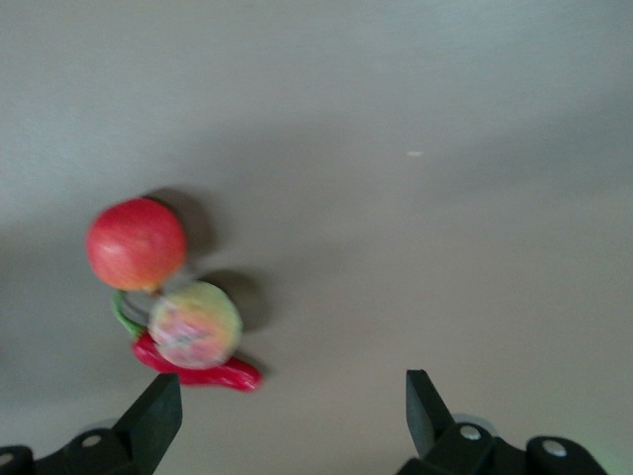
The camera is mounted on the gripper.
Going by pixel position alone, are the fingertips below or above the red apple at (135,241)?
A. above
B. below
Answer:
B
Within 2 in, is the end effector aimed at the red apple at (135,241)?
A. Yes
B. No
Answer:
B
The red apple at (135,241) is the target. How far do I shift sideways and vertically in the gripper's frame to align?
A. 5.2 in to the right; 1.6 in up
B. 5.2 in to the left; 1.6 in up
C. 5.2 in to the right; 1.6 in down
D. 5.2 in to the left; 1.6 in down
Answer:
B
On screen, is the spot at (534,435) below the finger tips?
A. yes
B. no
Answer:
A
